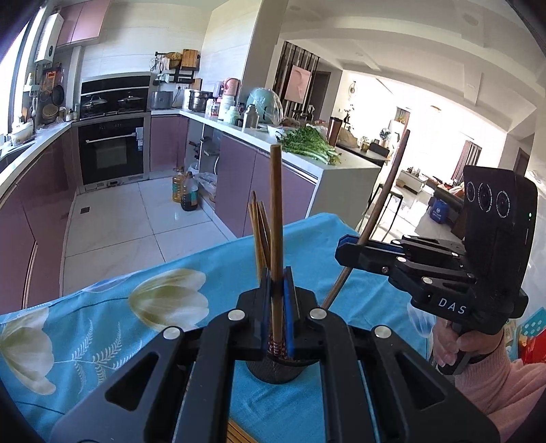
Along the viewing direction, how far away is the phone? There isn't a phone in this view.
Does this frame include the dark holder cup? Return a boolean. True
